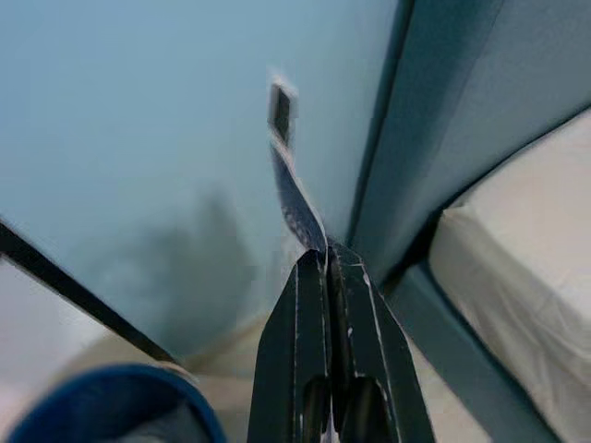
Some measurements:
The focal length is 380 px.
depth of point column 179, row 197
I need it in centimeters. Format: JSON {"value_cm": 39.6}
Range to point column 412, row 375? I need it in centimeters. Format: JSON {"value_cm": 6.6}
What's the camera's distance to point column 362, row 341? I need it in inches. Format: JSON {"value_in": 2.7}
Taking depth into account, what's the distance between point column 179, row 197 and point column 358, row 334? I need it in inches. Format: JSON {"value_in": 14.0}
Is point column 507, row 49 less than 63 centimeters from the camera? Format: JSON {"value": true}
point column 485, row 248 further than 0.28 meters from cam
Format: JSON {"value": true}
